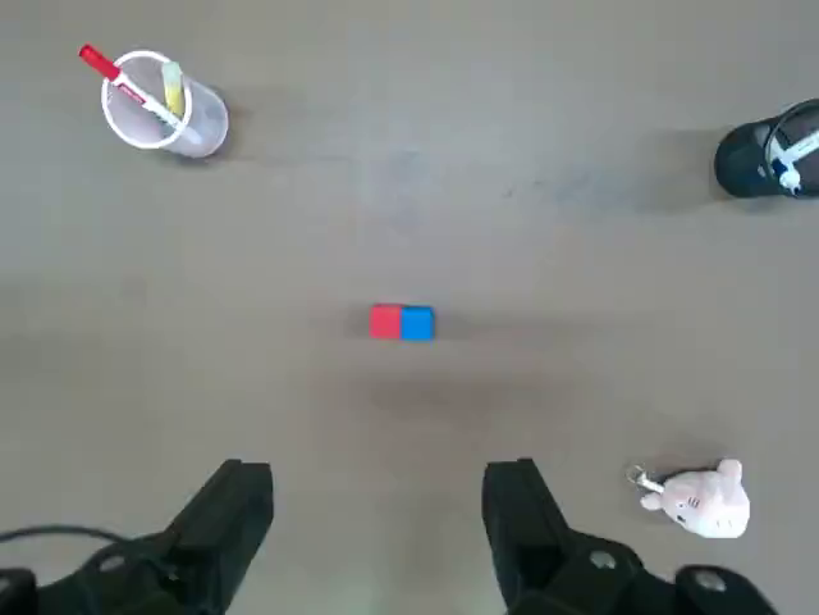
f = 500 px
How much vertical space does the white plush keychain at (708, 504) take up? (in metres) 0.062 meters
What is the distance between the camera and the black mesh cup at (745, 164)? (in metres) 0.518 meters
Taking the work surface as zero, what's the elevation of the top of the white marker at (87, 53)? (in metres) 0.128 meters
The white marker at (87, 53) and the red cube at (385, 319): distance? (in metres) 0.379 meters
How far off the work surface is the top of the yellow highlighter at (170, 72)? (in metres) 0.108 meters
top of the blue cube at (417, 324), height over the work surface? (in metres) 0.036 meters
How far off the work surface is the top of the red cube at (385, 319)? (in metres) 0.035 meters
